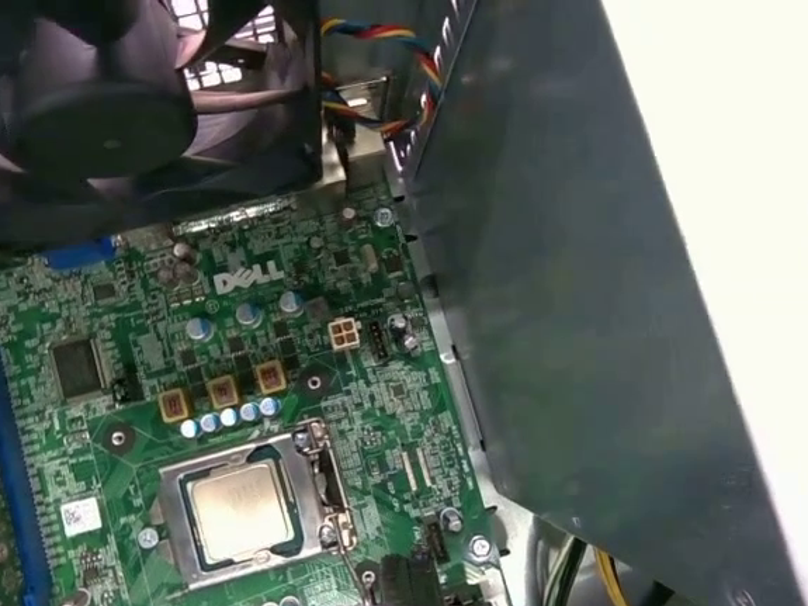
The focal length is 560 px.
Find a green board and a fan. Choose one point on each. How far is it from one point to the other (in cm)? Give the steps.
Green board: pixel (388, 408), depth ≈ 21.4 cm
Fan: pixel (82, 144), depth ≈ 11.6 cm
Gap across the image ≈ 9.5 cm
Depth gap = 21.4 - 11.6 = 9.8 cm
Total distance = √(gap across the image² + depth gap²) = √(9.5² + 9.8²) = 13.6 cm
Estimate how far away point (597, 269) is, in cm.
10.4
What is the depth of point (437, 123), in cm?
17.1
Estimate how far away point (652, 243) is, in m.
0.085
